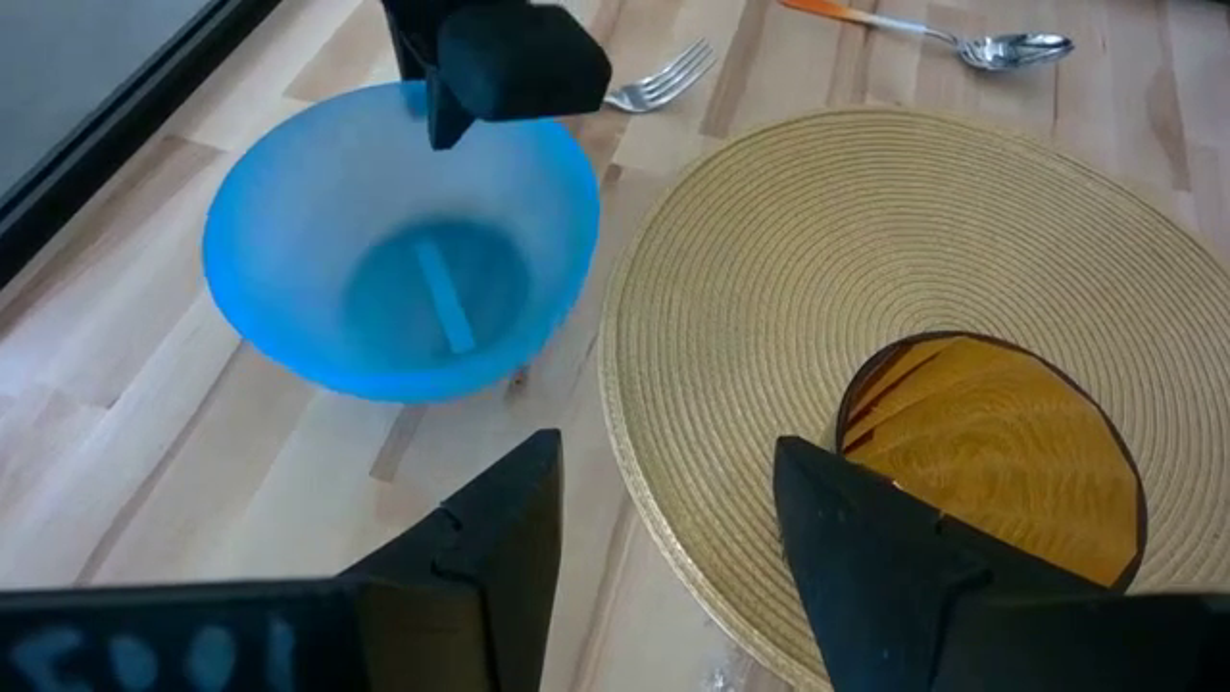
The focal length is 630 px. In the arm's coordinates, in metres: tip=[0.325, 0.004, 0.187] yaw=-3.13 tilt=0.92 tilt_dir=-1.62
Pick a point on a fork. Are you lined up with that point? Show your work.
Fork: pixel (646, 95)
Going straight down, the gripper lands at: (614, 626)
Offset right in the image ≈ 0.018 m
Offset up in the image ≈ 0.320 m
Image right, in the arm's axes = (cos(yaw), sin(yaw)) = (cos(-3.13), sin(-3.13)) = (-1.000, -0.012)
Image up, in the arm's axes = (-sin(yaw), cos(yaw)) = (0.012, -1.000)
Move = offset right · image right + offset up · image up = 0.018 · (-1.000, -0.012) + 0.320 · (0.012, -1.000) = (-0.014, -0.320) m
New position = tip + move = (0.325, 0.004) + (-0.014, -0.320) = (0.311, -0.316) m
Distance to move = √((-0.014)² + (-0.320)²) = 0.320 m
Lined up (within 0.02 m)? 0.320 ≥ 0.02, so no
